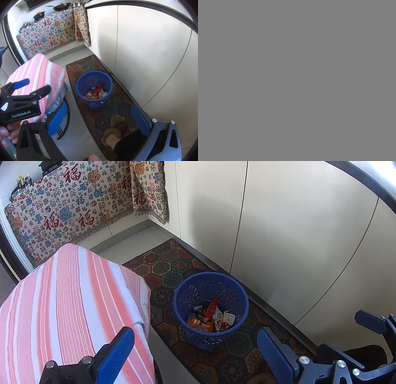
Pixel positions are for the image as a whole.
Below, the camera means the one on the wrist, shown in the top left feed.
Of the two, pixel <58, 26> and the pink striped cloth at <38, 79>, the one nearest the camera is the pink striped cloth at <38, 79>.
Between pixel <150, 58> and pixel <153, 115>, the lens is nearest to pixel <150, 58>.
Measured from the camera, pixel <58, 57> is 1129 mm away.
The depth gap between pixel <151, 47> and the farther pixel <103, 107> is 353 mm.
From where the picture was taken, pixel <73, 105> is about 657 mm away.
